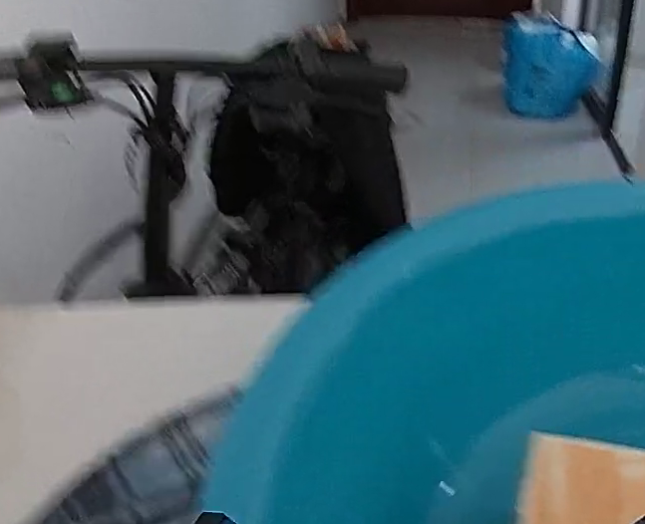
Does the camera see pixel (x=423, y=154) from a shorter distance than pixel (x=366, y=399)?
No
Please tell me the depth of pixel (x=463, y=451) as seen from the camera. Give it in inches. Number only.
9.8
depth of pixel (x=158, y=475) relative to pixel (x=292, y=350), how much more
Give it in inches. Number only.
2.4
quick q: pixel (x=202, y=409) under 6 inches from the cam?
No
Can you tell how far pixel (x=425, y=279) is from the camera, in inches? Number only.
9.1
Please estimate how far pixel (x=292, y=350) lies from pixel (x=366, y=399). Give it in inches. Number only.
1.3
